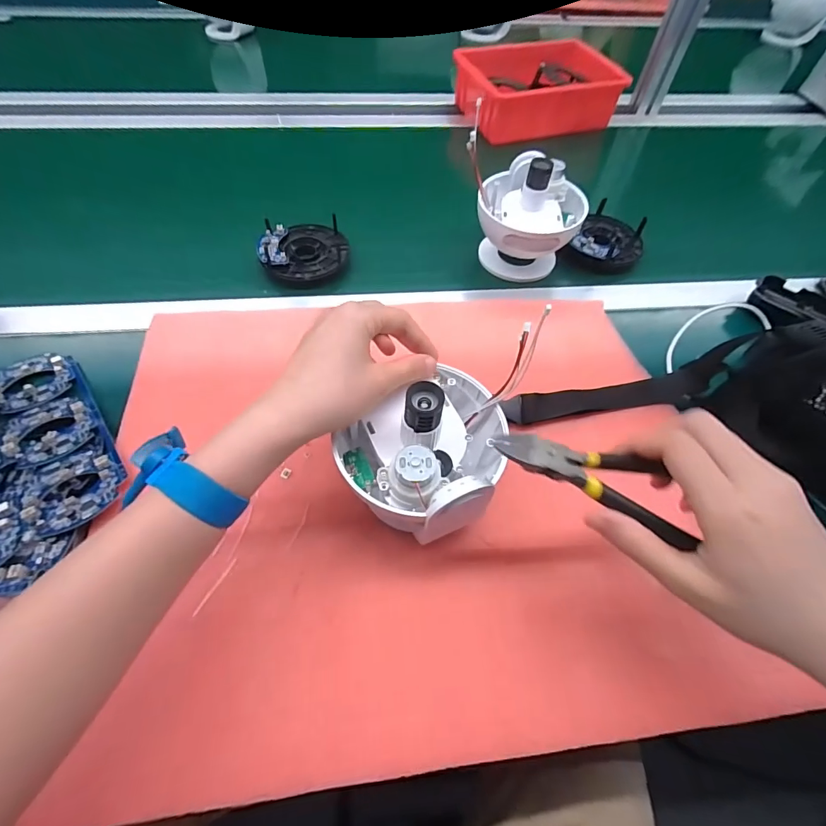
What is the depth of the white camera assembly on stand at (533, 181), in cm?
47.6
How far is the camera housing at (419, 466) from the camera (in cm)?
27.1
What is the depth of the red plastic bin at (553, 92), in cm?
71.0
